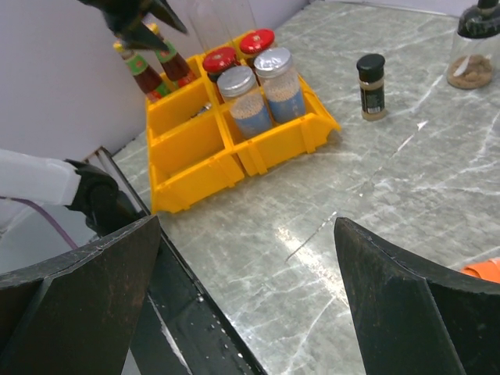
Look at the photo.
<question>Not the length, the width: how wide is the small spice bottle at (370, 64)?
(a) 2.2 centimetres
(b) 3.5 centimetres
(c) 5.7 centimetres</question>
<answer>(b)</answer>
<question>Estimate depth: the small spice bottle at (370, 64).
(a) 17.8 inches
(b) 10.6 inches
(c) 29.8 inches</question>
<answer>(a)</answer>
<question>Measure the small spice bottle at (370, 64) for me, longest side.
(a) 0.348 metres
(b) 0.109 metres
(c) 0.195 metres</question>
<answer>(b)</answer>
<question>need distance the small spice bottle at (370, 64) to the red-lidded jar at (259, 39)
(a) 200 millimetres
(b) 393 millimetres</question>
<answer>(a)</answer>
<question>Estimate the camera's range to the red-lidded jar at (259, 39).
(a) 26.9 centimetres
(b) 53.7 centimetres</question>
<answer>(b)</answer>
